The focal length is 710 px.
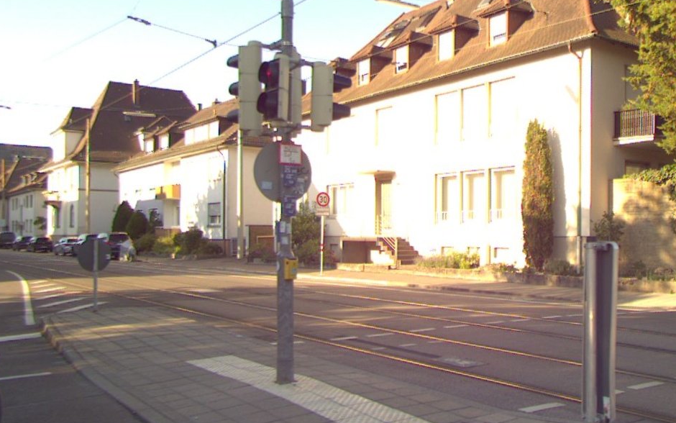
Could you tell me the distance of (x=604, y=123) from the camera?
22.4m

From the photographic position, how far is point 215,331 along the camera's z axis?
10.3 metres

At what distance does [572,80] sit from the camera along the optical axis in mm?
22785

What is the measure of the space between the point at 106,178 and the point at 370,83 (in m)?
46.4

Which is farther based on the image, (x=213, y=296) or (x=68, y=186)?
(x=68, y=186)

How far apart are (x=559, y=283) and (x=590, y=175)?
3.88m

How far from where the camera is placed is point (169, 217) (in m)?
56.5

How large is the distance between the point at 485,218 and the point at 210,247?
78.7 feet

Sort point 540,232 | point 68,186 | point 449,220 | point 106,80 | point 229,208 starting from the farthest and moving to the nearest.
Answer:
point 106,80
point 68,186
point 229,208
point 449,220
point 540,232

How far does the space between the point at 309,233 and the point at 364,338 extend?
2623 centimetres

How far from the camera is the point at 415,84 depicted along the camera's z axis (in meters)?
29.8

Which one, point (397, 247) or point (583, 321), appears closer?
point (583, 321)

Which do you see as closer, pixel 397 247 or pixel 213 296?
pixel 213 296

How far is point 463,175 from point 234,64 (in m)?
21.1

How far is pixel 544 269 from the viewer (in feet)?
73.2

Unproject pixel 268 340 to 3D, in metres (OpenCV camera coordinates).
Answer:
(-0.93, 1.70, 9.87)

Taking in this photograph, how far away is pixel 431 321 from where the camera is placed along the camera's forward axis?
1164 cm

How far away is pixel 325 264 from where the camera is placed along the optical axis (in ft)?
105

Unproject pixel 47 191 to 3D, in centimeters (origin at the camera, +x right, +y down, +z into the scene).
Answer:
(-2909, -189, 7543)

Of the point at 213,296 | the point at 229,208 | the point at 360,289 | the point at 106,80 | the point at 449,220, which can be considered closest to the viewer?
the point at 213,296

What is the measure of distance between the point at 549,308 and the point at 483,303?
1.56m

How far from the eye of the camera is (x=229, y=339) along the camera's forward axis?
972 centimetres

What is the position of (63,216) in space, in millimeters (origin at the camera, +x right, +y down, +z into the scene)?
(-27344, 590, 74899)
